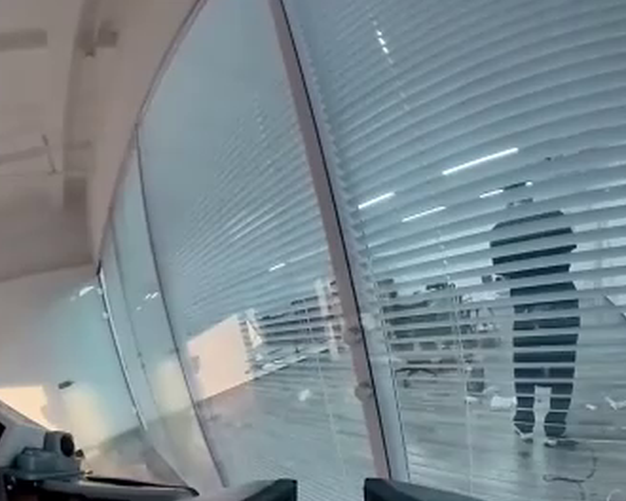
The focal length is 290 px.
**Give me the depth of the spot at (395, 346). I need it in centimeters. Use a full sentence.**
The distance from the camera to the spot at (395, 346) is 45 centimeters.

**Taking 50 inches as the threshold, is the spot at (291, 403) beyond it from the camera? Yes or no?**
no

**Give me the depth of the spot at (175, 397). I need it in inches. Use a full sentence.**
Relative to the camera, the spot at (175, 397) sits at a depth of 56 inches.

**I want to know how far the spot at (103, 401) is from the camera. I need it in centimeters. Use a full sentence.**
The distance from the camera to the spot at (103, 401) is 301 centimeters.

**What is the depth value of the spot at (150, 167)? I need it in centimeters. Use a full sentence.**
In camera coordinates, the spot at (150, 167) has a depth of 130 centimeters.

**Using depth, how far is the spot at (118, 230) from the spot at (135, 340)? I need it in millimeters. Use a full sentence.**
The direct distance between the spot at (118, 230) and the spot at (135, 340) works out to 857 millimeters.

